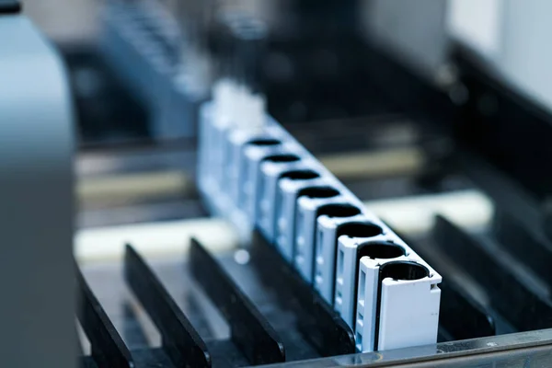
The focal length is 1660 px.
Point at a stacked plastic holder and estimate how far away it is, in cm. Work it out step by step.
Position in the image: (316, 227)
Edges: (200, 115), (435, 341)
Apparent span = √((435 − 200)² + (341 − 115)²) = 326 px
Real span ≈ 13.5 cm
Depth = focal length × real span / apparent span = 1660 × 13.5 / 326 = 68.7 cm
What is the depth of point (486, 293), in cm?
71.7
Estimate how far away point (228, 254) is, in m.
0.751
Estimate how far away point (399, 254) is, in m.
0.648
